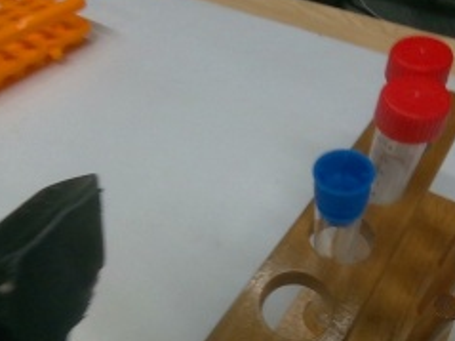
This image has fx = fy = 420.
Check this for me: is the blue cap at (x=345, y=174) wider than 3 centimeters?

no

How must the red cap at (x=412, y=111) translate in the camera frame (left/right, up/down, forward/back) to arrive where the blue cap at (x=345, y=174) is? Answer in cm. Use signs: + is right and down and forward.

[-2.1, +1.8, -0.6]

